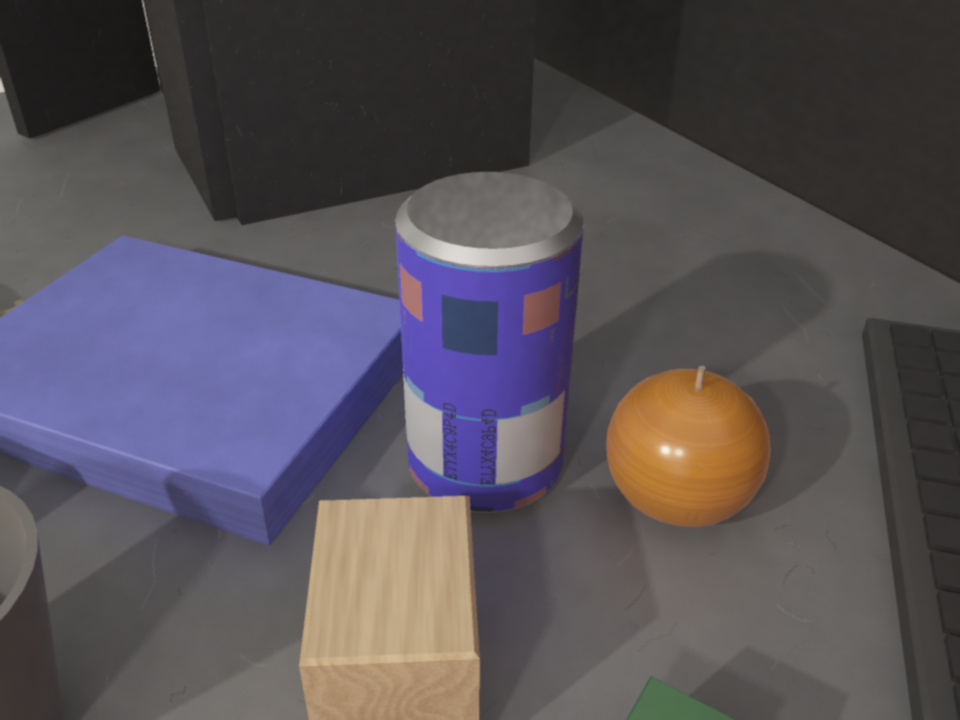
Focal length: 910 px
[request] Which is closer: the block at (392, 612), the can at (487, 335)?
Options: the can | the block
[reply] the block
[request] Which is closer: the box at (194, 381), the spot at pixel (473, 339)?
Options: the box at (194, 381) | the spot at pixel (473, 339)
[reply] the spot at pixel (473, 339)
[request] Which is closer: the spot at pixel (865, 397), the spot at pixel (924, 462)?
Options: the spot at pixel (865, 397) | the spot at pixel (924, 462)
[reply] the spot at pixel (924, 462)
[request] Which is closer: the spot at pixel (185, 387), the spot at pixel (926, 558)?
Options: the spot at pixel (926, 558) | the spot at pixel (185, 387)
[reply] the spot at pixel (926, 558)
